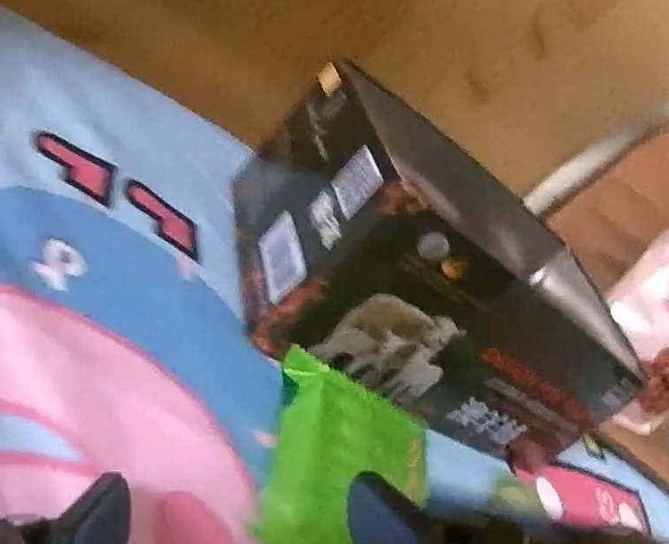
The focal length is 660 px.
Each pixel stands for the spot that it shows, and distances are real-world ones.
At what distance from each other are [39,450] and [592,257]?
483 mm

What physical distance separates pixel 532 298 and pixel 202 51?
0.783 feet

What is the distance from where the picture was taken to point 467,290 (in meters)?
0.241

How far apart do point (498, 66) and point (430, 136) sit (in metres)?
0.130

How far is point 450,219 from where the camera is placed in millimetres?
221

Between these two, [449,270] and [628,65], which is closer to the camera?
[449,270]

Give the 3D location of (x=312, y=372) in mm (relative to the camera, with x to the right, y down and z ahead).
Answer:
(-8, 36, 235)

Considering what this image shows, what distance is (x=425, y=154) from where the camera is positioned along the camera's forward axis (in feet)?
0.907

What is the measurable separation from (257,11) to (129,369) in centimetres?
25.1

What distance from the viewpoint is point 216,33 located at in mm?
364

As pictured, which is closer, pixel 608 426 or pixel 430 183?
pixel 430 183

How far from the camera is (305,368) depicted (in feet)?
0.778

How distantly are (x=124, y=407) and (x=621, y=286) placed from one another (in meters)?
0.430

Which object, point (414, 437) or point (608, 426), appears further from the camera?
point (608, 426)

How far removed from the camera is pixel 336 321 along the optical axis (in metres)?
0.241

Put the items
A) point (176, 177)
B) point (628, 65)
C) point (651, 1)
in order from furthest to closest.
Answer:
point (628, 65) > point (651, 1) > point (176, 177)

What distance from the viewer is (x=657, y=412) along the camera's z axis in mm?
536

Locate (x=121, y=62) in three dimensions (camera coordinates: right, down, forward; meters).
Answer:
(-0.116, -0.120, 0.343)

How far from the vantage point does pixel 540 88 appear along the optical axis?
16.70 inches

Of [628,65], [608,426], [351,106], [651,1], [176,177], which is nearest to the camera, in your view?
[351,106]

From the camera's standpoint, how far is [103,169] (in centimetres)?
25.0

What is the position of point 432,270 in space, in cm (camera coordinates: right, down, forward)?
(3.5, -0.1, 23.2)

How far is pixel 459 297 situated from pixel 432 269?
1.9cm
